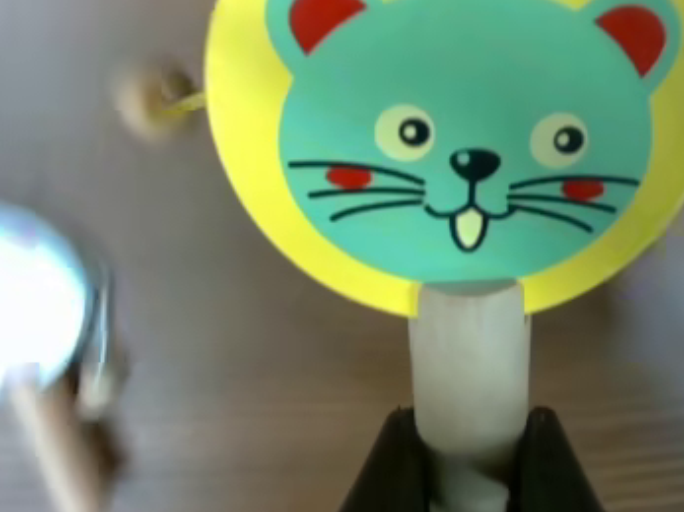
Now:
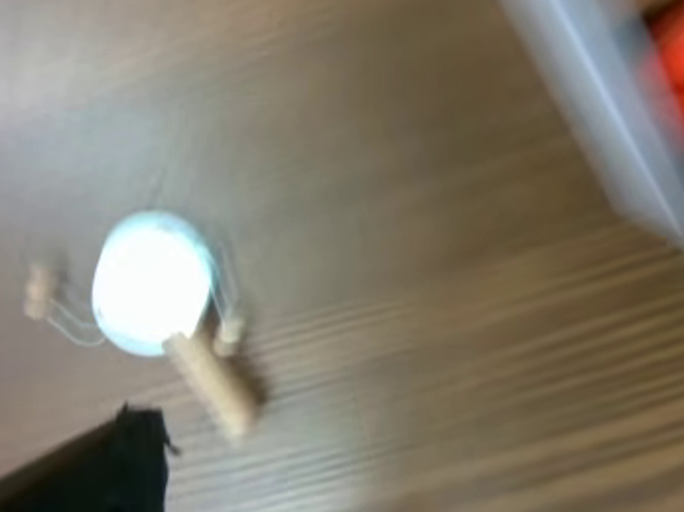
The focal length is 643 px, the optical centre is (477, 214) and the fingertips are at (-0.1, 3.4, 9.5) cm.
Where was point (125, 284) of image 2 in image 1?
out of view
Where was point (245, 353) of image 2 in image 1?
[109, 419]
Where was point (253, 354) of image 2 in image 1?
[118, 421]
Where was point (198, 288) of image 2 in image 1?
[66, 328]
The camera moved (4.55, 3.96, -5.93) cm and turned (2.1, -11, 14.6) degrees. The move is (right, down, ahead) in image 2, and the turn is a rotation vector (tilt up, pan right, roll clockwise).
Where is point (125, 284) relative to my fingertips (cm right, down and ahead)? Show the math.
Match in image 1: out of view, so can't triangulate
Depth by eye ≈ 28.5 cm
Right of the camera ≈ -15.8 cm
Down from the camera ≈ 3.2 cm
Offset = (right, down, depth) - fingertips = (-15.8, 3.2, 28.5) - (-0.1, 3.4, 9.5) = (-15.7, -0.2, 19.0) cm
Between the fingers? no
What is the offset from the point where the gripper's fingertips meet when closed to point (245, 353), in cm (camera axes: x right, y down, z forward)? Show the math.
Match in image 1: (109, 419)
Lens distortion: small
With the camera's turn undone = (109, 419) rotated by (-2.1, 11, -14.6) degrees = (313, 494)
Shift in y = 494 - 353 = 141 px
Pixels from centre = 494 - 214 = 280 px
Depth = (focal length · move down - pixels from centre · move ahead) / shift = (643 · 3.96 - 280 · (-5.93)) / 141 = (2546.28 - (-1660.4)) / 141 = 4206.68 / 141 = 29.8 cm
Right of the camera = (x - centre x) · depth / focal length = (245 - 477) · 29.8 / 643 = -10.8 cm
Down from the camera = (y - centre y) · depth / focal length = (353 - 214) · 29.8 / 643 = 6.4 cm
Offset = (right, down, depth) - fingertips = (-10.8, 6.4, 29.8) - (-0.1, 3.4, 9.5) = (-10.7, 3.0, 20.3) cm
Between the fingers? no
